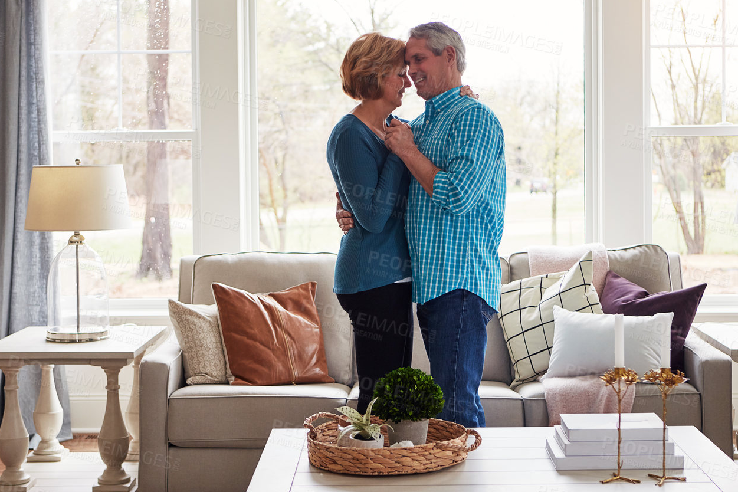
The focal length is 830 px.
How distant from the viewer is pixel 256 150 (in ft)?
13.4

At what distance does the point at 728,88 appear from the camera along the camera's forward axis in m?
3.94

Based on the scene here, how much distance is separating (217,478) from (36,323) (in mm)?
1461

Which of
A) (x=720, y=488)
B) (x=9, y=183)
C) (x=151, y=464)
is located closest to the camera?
(x=720, y=488)

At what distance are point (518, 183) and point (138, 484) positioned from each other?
2.21 metres

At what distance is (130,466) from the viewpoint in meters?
3.41

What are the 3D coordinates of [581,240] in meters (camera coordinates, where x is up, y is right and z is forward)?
(0.02, 1.05, 4.04)

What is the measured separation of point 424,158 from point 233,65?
2057mm

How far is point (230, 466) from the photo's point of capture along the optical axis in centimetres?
297

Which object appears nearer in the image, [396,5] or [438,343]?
[438,343]

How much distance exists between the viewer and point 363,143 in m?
2.21

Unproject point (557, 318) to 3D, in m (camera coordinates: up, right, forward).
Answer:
(-0.28, 0.72, 3.13)

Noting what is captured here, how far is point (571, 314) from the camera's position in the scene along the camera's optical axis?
3.10 m

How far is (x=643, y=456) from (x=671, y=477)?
78mm

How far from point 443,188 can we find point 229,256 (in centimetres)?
162

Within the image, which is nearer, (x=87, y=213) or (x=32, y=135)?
(x=87, y=213)

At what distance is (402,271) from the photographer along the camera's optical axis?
2.27 metres

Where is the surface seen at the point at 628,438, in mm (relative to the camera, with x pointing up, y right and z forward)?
(-475, 641, 2035)

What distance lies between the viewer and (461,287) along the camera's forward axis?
7.21ft

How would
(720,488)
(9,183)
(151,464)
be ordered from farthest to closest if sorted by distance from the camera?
(9,183) > (151,464) > (720,488)

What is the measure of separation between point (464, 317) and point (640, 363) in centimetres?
107

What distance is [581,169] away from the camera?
4026mm
